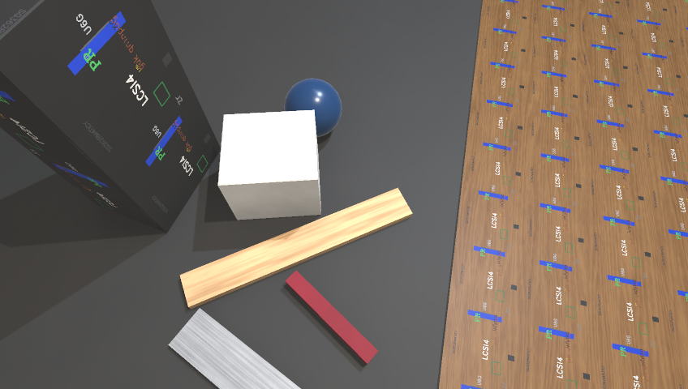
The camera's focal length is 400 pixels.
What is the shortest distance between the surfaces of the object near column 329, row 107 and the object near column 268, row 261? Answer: about 0.078 m
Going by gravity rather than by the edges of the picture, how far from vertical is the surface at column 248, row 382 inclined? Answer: about 90 degrees
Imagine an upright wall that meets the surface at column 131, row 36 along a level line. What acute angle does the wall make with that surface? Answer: about 0 degrees
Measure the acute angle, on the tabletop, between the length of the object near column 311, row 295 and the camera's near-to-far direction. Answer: about 47 degrees
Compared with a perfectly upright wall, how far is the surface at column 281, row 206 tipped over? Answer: about 0 degrees
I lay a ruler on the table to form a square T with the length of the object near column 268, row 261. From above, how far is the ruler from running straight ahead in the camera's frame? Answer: about 24 degrees
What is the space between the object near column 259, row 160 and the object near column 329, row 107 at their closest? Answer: about 0.006 m
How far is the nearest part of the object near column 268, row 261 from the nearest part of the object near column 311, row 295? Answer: about 0.008 m
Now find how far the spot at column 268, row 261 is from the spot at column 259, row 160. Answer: about 0.088 m
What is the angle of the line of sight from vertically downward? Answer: about 27 degrees
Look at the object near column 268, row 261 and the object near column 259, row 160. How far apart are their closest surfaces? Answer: about 0.006 m
